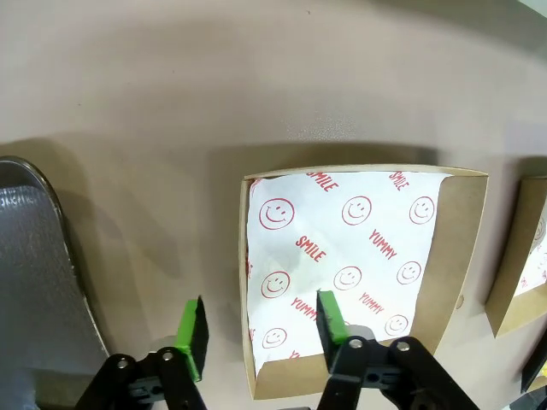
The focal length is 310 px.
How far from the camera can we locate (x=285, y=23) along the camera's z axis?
13.0cm

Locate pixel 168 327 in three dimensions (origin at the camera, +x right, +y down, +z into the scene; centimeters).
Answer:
(-6.3, 7.4, 18.0)

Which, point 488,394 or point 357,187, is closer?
point 357,187

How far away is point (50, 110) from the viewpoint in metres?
0.125

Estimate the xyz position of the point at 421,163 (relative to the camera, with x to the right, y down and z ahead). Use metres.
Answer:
(0.090, -0.028, 0.166)

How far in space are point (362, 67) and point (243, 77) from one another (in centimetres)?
6.1

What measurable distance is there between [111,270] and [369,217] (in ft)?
0.492

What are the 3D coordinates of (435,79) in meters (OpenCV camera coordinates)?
(0.096, -0.075, 0.149)

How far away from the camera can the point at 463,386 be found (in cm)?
28.2

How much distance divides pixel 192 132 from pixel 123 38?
60 millimetres

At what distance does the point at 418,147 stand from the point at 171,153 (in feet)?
0.443

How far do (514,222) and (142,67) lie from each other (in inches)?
10.83

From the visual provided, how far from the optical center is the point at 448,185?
0.536 ft

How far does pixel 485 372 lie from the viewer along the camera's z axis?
28.3cm

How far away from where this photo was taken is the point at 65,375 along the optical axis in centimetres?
18.0

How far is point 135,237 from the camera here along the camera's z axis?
0.156 meters

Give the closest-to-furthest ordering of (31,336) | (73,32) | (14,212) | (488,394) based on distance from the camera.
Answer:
1. (73,32)
2. (14,212)
3. (31,336)
4. (488,394)

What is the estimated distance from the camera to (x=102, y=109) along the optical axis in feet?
0.429

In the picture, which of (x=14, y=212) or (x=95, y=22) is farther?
(x=14, y=212)

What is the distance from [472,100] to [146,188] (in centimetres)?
19.8

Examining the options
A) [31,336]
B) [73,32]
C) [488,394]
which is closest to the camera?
[73,32]

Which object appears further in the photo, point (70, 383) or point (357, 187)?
point (70, 383)

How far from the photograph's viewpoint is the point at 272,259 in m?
0.166
